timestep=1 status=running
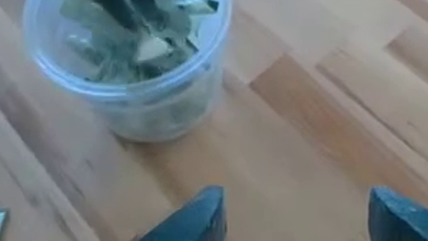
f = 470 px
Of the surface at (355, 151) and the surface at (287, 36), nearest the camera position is the surface at (355, 151).
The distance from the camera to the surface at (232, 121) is 30.2 cm.
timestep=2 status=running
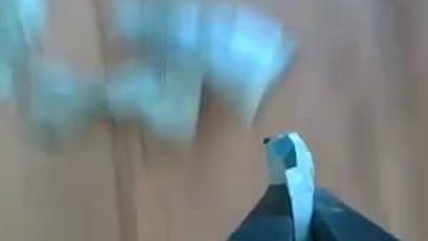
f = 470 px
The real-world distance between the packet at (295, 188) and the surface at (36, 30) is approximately 11.6 cm.
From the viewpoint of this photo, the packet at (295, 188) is 9.8 cm away.
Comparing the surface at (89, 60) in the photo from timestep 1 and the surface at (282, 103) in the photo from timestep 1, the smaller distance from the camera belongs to the surface at (89, 60) in the photo from timestep 1.
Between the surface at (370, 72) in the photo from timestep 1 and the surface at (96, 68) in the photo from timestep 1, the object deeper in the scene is the surface at (370, 72) in the photo from timestep 1.
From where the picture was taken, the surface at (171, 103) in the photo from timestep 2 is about 14.9 cm away.
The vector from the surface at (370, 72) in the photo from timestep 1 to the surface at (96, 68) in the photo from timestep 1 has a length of 18.1 cm.
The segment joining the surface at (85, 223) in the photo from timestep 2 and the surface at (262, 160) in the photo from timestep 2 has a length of 6.3 cm.
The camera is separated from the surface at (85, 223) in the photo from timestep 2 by 15.8 cm.
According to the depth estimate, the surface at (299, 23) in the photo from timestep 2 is 15.5 cm from the camera.
